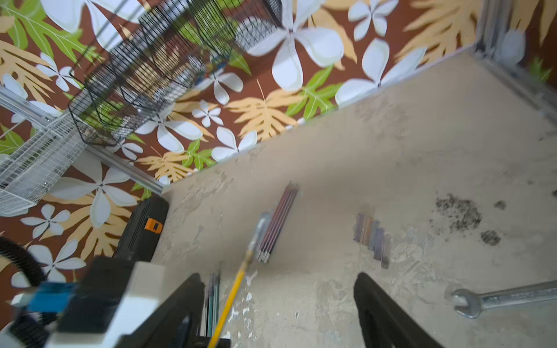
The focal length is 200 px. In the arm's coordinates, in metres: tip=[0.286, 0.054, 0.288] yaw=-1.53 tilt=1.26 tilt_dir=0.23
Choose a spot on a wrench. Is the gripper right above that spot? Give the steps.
Wrench: at (506, 296)
Spot straight below the gripper: (377, 338)
Offset right in the image: about 0.154 m
Offset up in the image: about 0.032 m
Image right, in the arm's axes = (cos(yaw), sin(yaw)) = (cos(-1.53), sin(-1.53)) = (0.041, -0.999)
Image up, in the arm's axes = (-sin(yaw), cos(yaw)) = (0.999, 0.041)
Move = offset right * image right + offset up * image up = 0.154 * (0.041, -0.999) + 0.032 * (0.999, 0.041) = (0.038, -0.153) m
New position = tip + move = (0.286, 0.054) + (0.038, -0.153) = (0.324, -0.099) m
Length of the move = sqrt(0.038^2 + (-0.153)^2) = 0.158 m
Lined up (within 0.02 m)? 0.158 >= 0.02, so no
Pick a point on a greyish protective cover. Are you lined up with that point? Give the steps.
Greyish protective cover: at (260, 229)
Spot straight below the gripper: (377, 338)
Offset right in the image: about -0.205 m
Offset up in the image: about 0.200 m
Image right, in the arm's axes = (cos(yaw), sin(yaw)) = (cos(-1.53), sin(-1.53)) = (0.041, -0.999)
Image up, in the arm's axes = (-sin(yaw), cos(yaw)) = (0.999, 0.041)
Move = offset right * image right + offset up * image up = -0.205 * (0.041, -0.999) + 0.200 * (0.999, 0.041) = (0.191, 0.213) m
New position = tip + move = (0.286, 0.054) + (0.191, 0.213) = (0.477, 0.267) m
Length of the move = sqrt(0.191^2 + 0.213^2) = 0.286 m
Lined up (within 0.02 m)? 0.286 >= 0.02, so no
